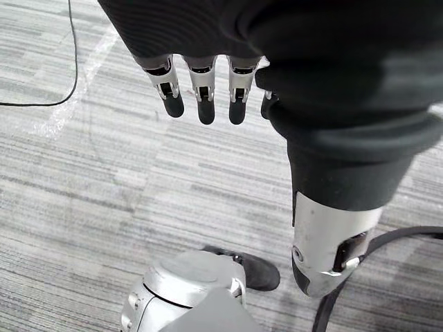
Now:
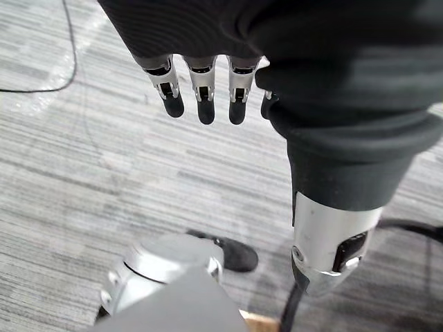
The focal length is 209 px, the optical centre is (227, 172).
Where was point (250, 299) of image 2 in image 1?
[274, 319]
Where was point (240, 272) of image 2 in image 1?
[261, 291]
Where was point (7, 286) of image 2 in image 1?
[26, 310]
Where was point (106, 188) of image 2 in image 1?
[122, 205]
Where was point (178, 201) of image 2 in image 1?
[194, 216]
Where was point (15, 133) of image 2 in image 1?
[33, 155]
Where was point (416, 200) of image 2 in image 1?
out of view
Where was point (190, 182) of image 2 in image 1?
[204, 195]
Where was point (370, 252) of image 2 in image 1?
[400, 263]
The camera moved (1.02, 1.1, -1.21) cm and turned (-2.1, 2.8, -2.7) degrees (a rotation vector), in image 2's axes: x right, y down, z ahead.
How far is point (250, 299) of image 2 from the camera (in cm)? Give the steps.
In image 1: (274, 319)
Lens distortion: small
Without the rotation = (274, 319) rotated by (2.1, -2.8, 2.7) degrees = (256, 308)
Shift in y = 308 - 299 = 9 px, too small to triangulate
Depth by eye ≈ 46.9 cm
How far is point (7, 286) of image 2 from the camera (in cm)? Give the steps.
In image 1: (26, 310)
Lens distortion: too large to triangulate
Depth by eye ≈ 43.0 cm
